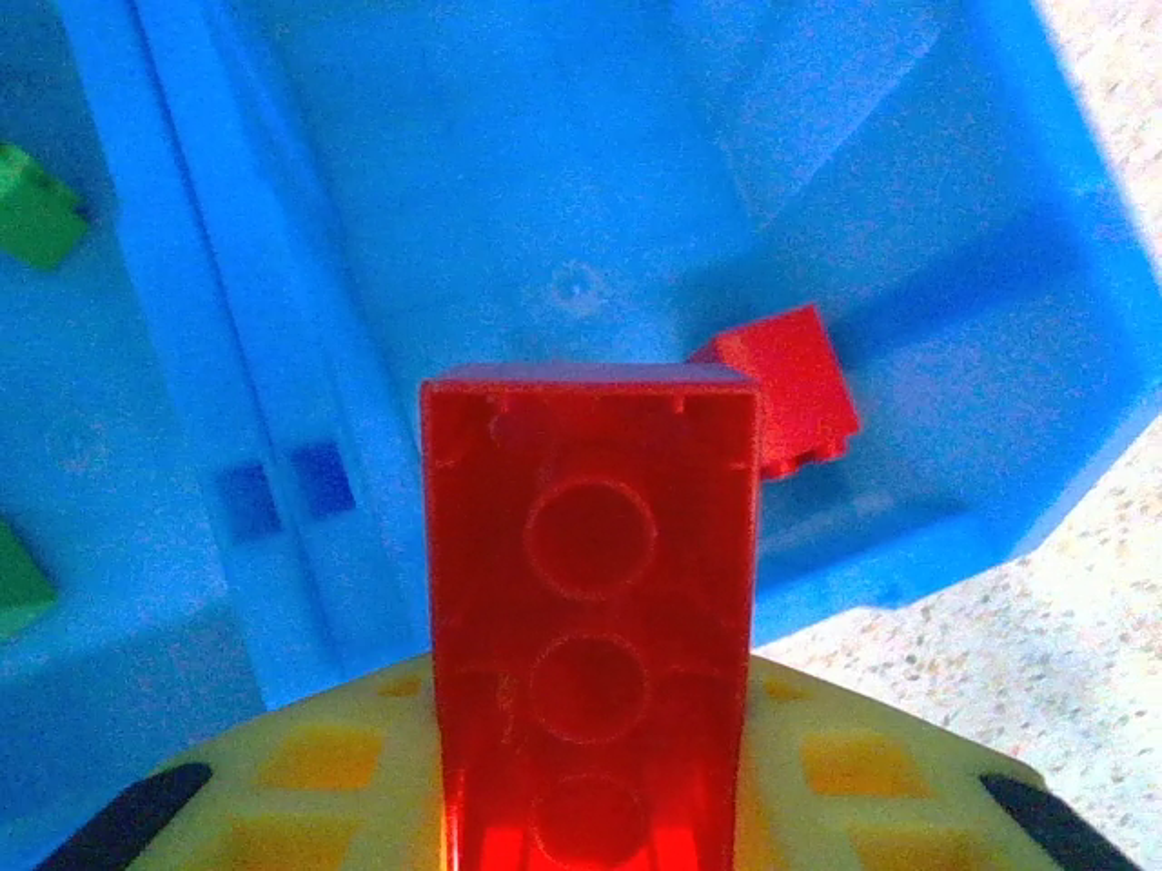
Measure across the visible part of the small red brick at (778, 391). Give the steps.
Real span ≈ 4.3 cm
Endpoints: (751, 324), (807, 464)
Span in the image = √((807 - 751)² + (464 - 324)²) = 151 px
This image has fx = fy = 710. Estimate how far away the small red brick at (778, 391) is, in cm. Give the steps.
Distance from the camera = focal length · real span / span in the image = 710 · 4.3 / 151 = 20.2 cm
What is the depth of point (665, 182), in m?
0.231
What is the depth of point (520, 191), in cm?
22.5
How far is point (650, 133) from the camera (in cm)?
23.2
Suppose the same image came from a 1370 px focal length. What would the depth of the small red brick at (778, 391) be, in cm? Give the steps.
Distance from the camera = focal length · real span / span in the image = 1370 · 4.3 / 151 = 39.0 cm
